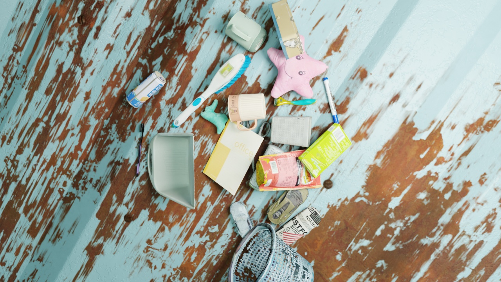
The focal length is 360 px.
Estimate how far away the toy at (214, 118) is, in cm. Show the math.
Endpoints: (205, 106), (224, 127)
True size ≈ 8.9 cm
Apparent size = √((224 - 205)² + (127 - 106)²) = 28 px
Depth = focal length · true size / apparent size = 360 · 8.9 / 28 = 114.4 cm
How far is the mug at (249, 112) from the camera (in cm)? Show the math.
Endpoints: (228, 112), (265, 112)
True size ≈ 11.5 cm
Apparent size = 265 - 228 = 37 px
Depth = focal length · true size / apparent size = 360 · 11.5 / 37 = 111.9 cm
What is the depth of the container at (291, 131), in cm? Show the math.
Endpoints: (271, 131), (310, 131)
True size ≈ 12.1 cm
Apparent size = 310 - 271 = 39 px
Depth = focal length · true size / apparent size = 360 · 12.1 / 39 = 111.7 cm
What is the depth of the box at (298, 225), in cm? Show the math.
Endpoints: (281, 239), (318, 211)
True size ≈ 14.6 cm
Apparent size = √((318 - 281)² + (239 - 211)²) = 46 px
Depth = focal length · true size / apparent size = 360 · 14.6 / 46 = 114.3 cm
